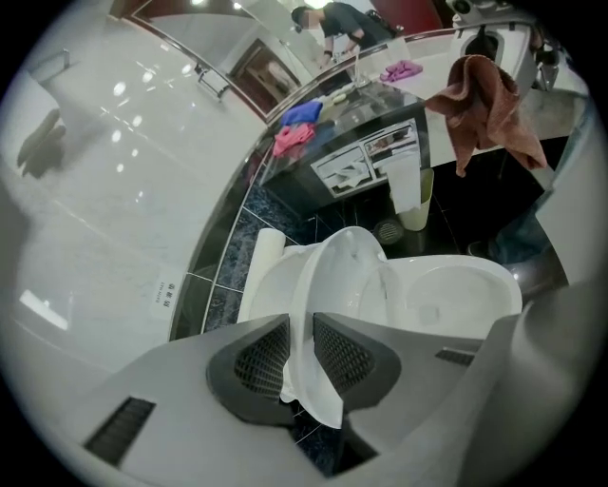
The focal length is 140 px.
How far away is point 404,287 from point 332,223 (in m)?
0.610

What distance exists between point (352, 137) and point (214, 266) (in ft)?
1.527

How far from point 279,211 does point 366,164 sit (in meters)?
0.337

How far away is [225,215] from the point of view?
34.9cm

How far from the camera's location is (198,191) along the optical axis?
29.7 centimetres

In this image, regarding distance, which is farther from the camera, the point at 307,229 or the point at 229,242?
the point at 307,229

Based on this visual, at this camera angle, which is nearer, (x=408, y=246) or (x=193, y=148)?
(x=193, y=148)

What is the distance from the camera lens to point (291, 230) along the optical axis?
566 mm

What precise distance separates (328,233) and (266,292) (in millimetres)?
699

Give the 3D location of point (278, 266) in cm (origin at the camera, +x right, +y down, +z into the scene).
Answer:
(-3.2, 3.6, 20.1)

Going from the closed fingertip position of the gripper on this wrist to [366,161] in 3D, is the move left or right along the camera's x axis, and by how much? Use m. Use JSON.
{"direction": "right", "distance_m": 0.178}

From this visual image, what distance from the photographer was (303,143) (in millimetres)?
431

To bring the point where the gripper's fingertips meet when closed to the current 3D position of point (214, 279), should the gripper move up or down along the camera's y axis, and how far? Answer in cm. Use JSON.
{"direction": "down", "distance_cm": 3.3}

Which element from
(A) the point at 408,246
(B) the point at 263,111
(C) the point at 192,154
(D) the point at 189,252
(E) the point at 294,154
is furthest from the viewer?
(A) the point at 408,246

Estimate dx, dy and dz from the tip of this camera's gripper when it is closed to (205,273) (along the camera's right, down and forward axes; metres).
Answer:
(-0.220, 0.018, 0.170)

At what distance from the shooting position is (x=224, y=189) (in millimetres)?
358

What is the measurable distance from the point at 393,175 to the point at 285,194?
371 millimetres

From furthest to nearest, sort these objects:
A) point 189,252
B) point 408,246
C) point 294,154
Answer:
point 408,246 > point 294,154 > point 189,252

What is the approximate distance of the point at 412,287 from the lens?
39.1 centimetres

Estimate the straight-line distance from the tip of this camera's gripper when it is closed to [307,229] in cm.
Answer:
56.4

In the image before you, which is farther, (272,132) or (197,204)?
(272,132)

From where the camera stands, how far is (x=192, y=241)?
0.893ft

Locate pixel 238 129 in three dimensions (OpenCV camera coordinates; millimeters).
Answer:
(-232, -415, 431)

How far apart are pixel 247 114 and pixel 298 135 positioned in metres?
0.278

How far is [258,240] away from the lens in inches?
15.02

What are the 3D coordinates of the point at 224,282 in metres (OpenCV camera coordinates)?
(-0.183, 0.098, 0.313)

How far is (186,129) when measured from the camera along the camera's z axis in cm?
27.2
